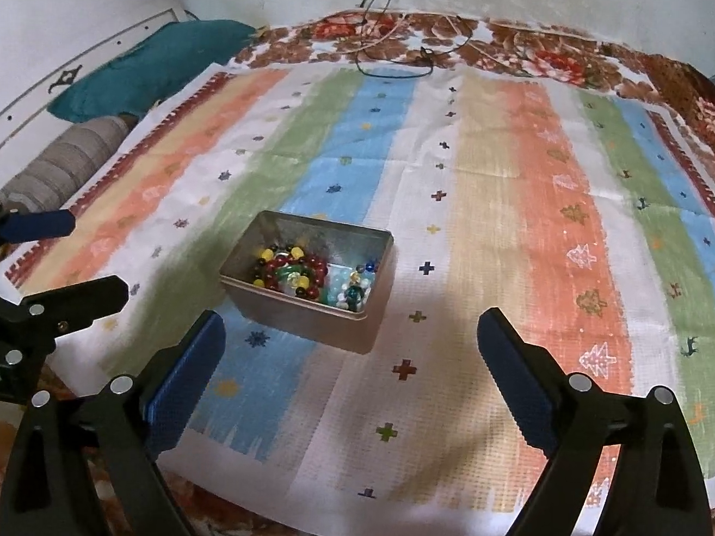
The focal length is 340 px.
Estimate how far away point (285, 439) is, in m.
0.221
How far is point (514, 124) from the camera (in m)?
0.534
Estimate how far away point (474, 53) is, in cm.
76.2
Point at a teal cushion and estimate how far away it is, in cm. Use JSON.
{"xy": [150, 73], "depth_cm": 73.4}
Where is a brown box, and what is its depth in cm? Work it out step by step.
Location: (340, 242)
Edges: (290, 333), (322, 220)
Size in pixels = sqrt((322 - 290)^2 + (333 - 220)^2) = 117 px
Actual size ≈ 11.1 cm
Distance from the camera = focal length * actual size / size in pixels = 340 * 11.1 / 117 = 32.3 cm
